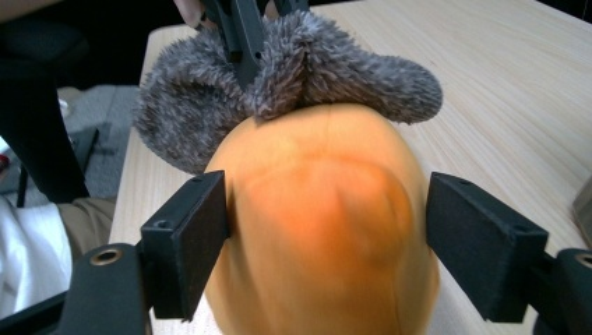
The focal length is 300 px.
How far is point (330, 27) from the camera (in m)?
0.11
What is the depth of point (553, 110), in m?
0.29
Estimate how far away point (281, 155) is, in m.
0.10
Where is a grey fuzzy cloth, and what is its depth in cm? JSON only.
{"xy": [319, 71], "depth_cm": 11.1}
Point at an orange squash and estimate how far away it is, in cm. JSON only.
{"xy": [326, 270], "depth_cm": 7.6}
